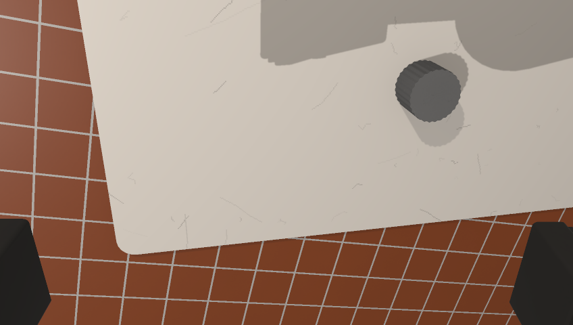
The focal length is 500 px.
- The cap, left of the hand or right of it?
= right
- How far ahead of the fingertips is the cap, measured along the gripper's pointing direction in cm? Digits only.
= 12.3
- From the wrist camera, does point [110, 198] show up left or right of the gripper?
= left
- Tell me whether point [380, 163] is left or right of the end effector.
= right
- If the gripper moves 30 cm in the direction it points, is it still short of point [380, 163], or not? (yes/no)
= No
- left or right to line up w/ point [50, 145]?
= left
